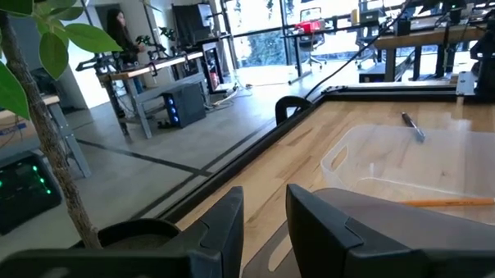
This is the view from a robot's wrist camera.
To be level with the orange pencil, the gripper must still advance 18.1 centimeters.
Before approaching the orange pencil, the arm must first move 26.9 centimeters right and 10.9 centimeters down.
